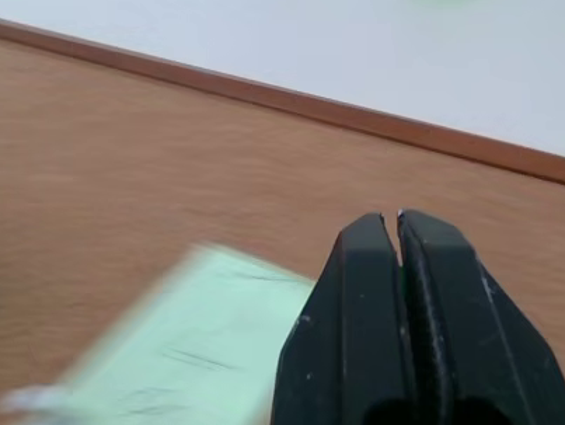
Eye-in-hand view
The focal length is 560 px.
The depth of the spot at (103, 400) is 148 millimetres.
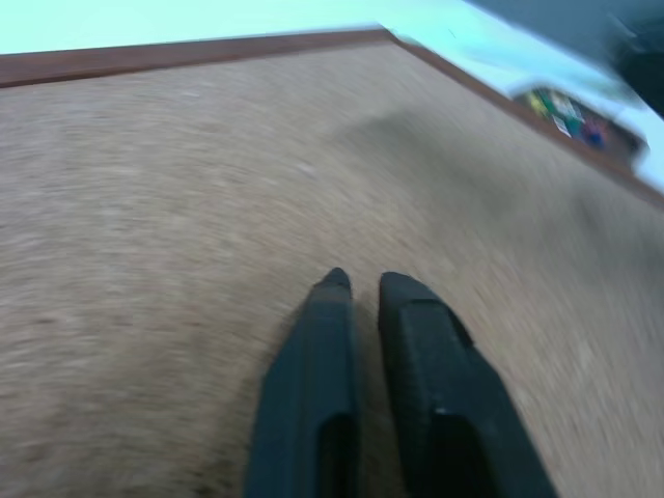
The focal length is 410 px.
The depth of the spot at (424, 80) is 253 millimetres.
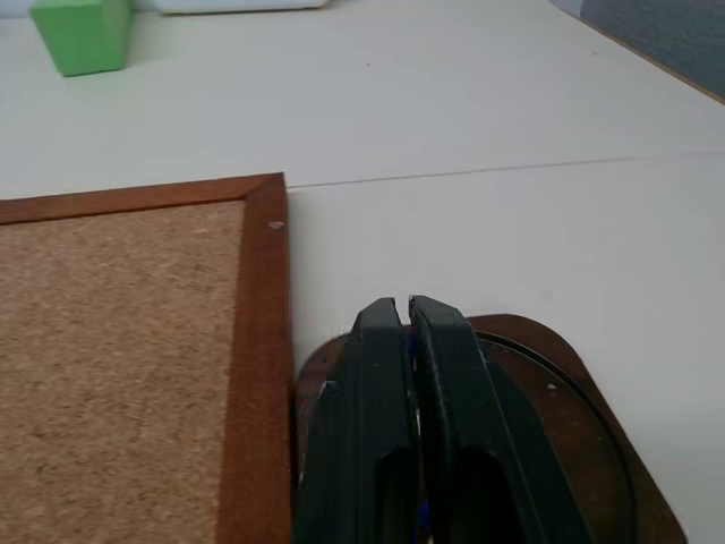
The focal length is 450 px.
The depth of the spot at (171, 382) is 133 millimetres.
